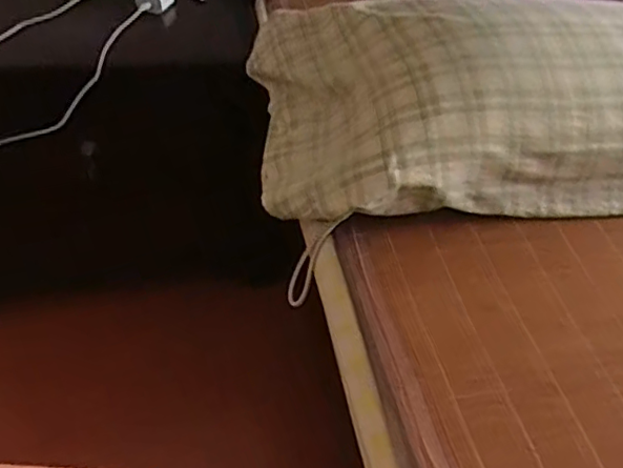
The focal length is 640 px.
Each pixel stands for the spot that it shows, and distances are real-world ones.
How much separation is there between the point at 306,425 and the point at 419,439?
930 mm

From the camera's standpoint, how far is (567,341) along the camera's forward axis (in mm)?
590

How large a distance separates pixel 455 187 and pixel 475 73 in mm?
128

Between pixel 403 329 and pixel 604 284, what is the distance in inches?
9.18

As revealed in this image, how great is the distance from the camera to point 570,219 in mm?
722

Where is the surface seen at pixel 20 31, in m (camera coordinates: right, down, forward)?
(-0.412, -0.287, 0.973)

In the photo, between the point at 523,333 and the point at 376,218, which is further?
the point at 376,218

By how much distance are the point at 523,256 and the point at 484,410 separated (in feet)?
0.671

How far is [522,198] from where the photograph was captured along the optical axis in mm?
701

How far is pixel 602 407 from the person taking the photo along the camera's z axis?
539 mm

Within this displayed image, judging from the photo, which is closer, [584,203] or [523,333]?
[523,333]

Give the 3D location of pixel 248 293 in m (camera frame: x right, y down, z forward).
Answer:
(-0.122, 0.119, 1.277)

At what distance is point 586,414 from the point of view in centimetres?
53.3

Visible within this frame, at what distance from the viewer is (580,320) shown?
2.005 ft

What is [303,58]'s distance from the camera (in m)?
0.844

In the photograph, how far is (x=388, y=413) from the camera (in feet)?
1.738

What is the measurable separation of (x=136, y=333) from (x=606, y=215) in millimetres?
961

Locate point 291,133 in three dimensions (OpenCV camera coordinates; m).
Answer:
(-0.023, -0.121, 0.791)

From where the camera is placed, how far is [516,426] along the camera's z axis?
0.523 m

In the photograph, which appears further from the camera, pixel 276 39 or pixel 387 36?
pixel 276 39

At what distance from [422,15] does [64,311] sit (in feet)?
3.157

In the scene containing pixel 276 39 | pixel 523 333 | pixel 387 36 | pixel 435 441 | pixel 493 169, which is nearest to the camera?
pixel 435 441

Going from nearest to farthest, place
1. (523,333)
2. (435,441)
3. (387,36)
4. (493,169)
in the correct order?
(435,441)
(523,333)
(493,169)
(387,36)
